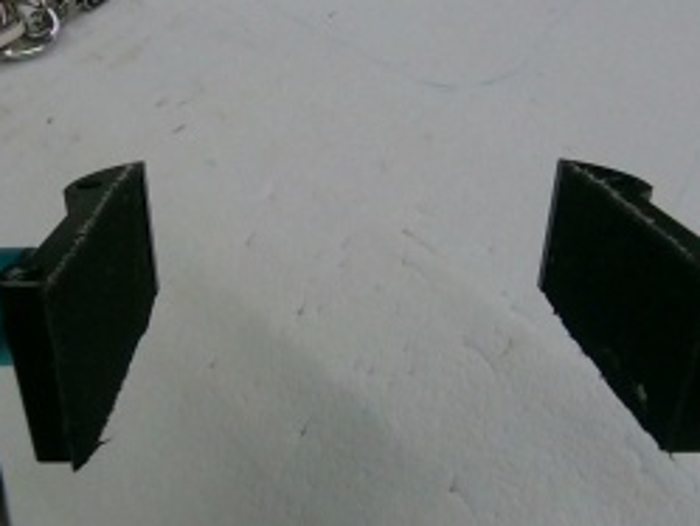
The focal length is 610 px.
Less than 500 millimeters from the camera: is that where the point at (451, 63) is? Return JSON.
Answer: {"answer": true}
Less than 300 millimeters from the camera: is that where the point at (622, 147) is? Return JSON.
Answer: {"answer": true}
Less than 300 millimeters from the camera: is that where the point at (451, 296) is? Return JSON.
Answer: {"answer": true}
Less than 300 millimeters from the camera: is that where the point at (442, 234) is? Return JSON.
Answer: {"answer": true}
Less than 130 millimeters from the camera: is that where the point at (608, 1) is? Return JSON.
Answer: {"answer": false}
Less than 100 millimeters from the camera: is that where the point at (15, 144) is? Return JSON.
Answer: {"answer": false}
